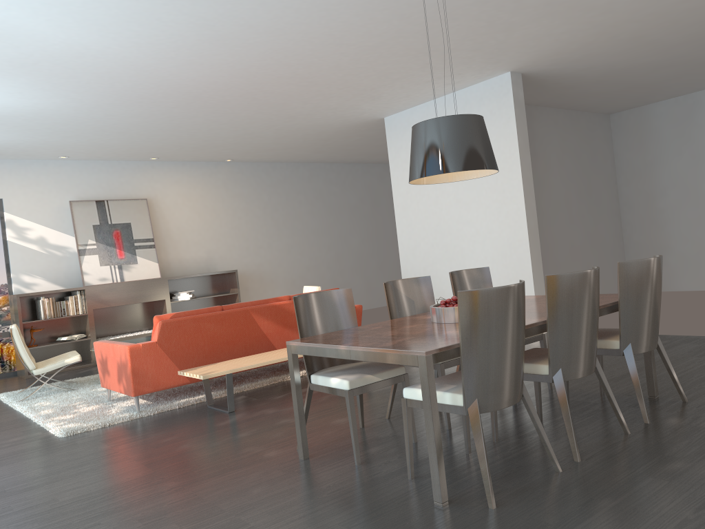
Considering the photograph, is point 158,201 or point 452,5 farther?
point 158,201

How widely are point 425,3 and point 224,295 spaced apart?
21.5 ft

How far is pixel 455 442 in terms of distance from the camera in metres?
3.66

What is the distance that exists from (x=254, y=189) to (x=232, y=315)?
242 inches

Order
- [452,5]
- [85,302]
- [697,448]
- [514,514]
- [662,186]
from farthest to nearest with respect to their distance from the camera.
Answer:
[662,186] → [85,302] → [452,5] → [697,448] → [514,514]

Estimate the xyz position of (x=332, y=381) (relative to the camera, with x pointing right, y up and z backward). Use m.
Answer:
(-0.12, -0.72, -3.59)

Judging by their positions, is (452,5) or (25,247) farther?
(25,247)

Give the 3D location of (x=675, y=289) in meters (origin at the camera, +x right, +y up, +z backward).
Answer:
(5.37, -0.51, -10.14)

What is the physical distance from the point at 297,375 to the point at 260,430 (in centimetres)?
98

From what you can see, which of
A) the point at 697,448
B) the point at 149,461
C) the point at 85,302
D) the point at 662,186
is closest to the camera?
the point at 697,448

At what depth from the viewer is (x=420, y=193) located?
856 centimetres

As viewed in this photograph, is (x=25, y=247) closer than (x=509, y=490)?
No

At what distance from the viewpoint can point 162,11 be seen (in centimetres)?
455

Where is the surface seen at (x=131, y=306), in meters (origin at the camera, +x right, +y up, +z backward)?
(-3.36, -0.72, -9.30)

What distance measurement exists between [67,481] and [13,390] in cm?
441

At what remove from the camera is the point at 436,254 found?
8.43m

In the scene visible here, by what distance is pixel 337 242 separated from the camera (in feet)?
41.7

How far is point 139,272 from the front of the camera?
9.73 m

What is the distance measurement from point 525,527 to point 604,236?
28.8 ft

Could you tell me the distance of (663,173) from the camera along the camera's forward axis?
10.1m

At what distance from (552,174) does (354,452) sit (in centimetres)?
721

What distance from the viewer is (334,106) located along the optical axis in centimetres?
798

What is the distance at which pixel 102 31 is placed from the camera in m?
4.79
